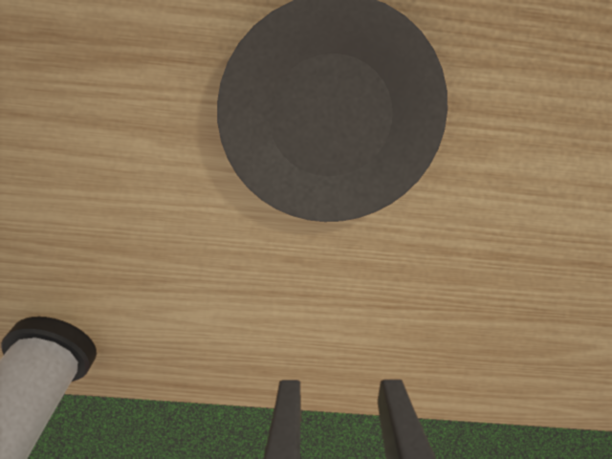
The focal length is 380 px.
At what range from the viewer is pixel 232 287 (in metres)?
0.373

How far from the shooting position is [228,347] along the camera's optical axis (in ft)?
1.387

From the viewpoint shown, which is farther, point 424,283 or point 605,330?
point 605,330

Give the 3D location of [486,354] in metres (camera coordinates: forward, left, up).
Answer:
(0.423, -0.200, -0.139)

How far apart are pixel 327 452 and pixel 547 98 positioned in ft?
6.253

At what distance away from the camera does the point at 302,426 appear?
5.480 ft

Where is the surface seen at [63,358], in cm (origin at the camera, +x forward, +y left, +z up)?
(39.1, 24.9, -13.2)

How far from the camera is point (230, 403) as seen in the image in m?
0.482

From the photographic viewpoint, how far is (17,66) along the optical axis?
0.859 feet

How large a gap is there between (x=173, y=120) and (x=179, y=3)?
7.7cm

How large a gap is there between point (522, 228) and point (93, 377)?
19.45 inches

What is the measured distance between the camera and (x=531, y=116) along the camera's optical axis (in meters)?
0.276

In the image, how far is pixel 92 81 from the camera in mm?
267

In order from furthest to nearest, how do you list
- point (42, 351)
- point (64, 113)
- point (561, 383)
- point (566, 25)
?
point (561, 383) > point (42, 351) > point (64, 113) > point (566, 25)

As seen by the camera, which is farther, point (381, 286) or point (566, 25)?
point (381, 286)

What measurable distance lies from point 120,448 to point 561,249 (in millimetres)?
2087

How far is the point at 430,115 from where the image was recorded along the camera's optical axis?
262mm
